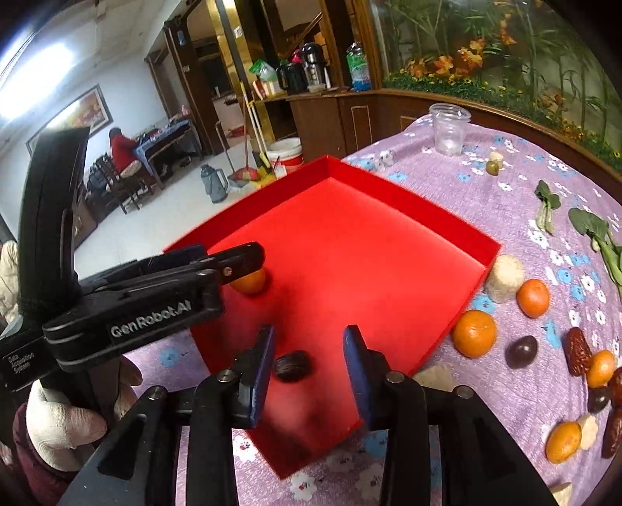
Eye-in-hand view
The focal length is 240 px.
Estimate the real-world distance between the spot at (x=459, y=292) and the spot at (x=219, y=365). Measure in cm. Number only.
20

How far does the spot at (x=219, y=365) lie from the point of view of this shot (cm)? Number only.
16

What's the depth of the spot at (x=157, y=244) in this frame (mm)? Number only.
1839

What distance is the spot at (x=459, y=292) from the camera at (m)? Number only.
0.17

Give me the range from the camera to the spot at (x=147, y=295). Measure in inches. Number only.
3

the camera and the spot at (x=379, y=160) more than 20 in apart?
No

